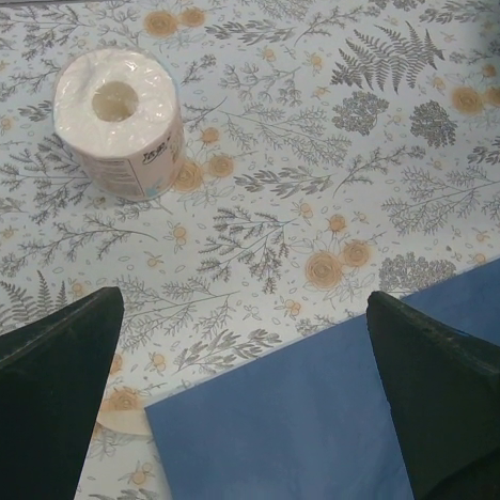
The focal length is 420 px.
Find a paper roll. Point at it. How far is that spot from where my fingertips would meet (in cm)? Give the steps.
Where the fingertips would meet: pixel (243, 299), depth ≈ 14.9 cm
Paper roll: pixel (116, 105), depth ≈ 36.5 cm
Ahead = object depth − fingertip depth = 36.5 − 14.9 = 21.6 cm
Right of the fingertips ≈ -11.2 cm
Down from the fingertips ≈ -14.3 cm
Total distance = √(ahead² + right² + down²) = √(21.6² + (-11.2)² + (-14.3)²) = 28.2 cm
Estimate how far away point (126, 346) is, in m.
0.41
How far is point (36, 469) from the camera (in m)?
0.09
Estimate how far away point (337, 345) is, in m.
0.42
